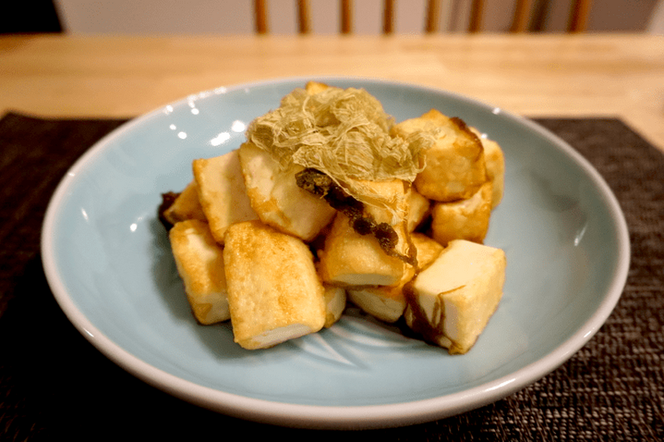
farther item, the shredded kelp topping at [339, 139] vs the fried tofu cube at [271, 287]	the shredded kelp topping
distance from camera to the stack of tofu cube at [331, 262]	17.4 cm
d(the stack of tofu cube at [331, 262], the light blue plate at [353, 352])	3.2 cm
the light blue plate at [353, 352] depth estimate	17.3 cm
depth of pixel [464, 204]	19.9 cm
